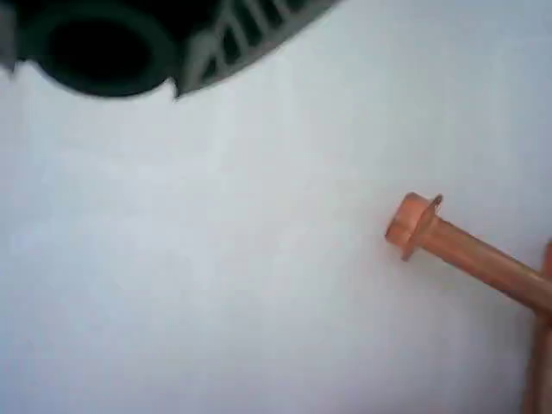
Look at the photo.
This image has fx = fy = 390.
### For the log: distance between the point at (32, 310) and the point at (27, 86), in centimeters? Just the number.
15

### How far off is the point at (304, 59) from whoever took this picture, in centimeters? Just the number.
23

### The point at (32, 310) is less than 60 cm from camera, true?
yes

